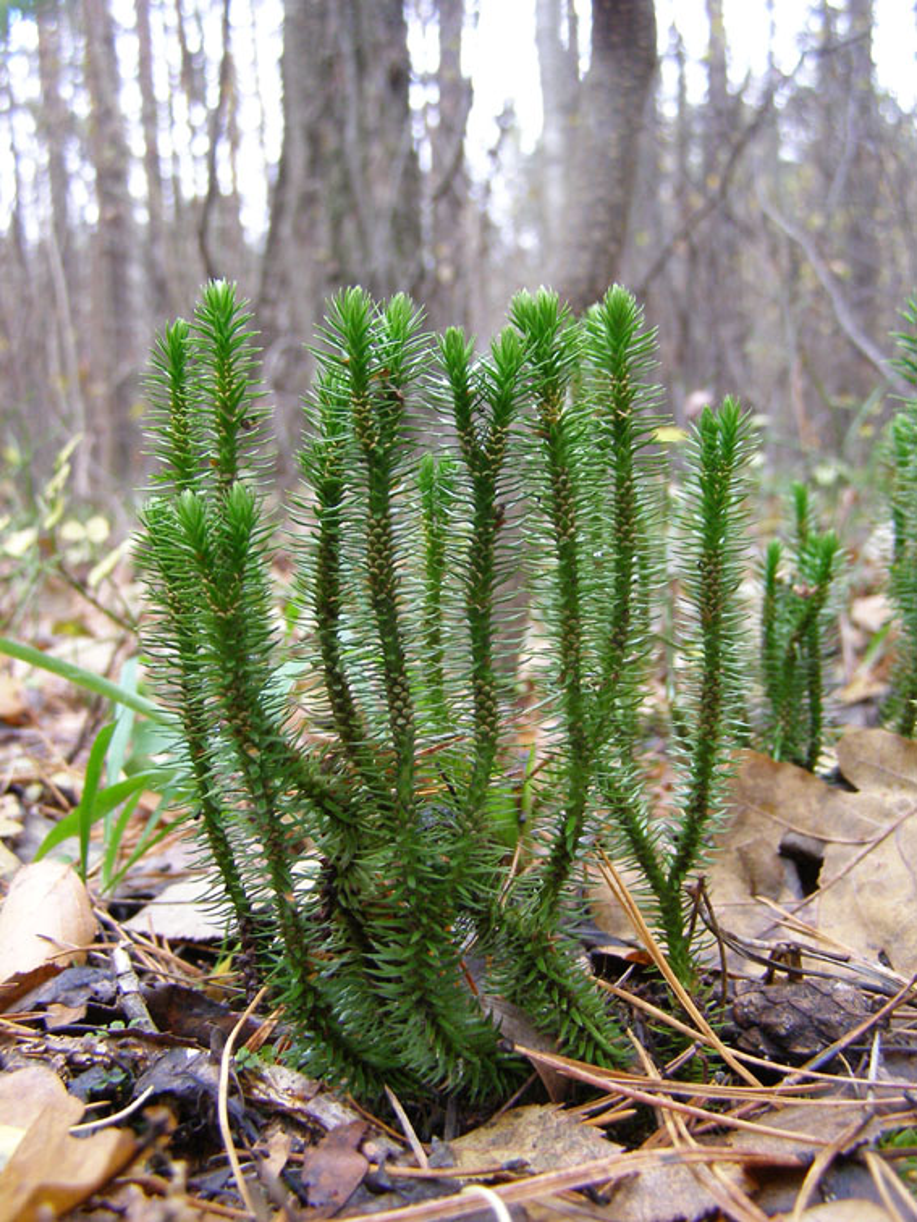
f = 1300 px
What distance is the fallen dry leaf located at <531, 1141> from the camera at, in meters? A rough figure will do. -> 0.20 meters
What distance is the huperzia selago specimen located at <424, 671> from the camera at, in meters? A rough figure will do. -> 0.20 meters
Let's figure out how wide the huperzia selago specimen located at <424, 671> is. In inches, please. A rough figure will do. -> 4 inches
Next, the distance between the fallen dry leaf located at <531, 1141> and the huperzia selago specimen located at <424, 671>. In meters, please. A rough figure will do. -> 0.07 meters
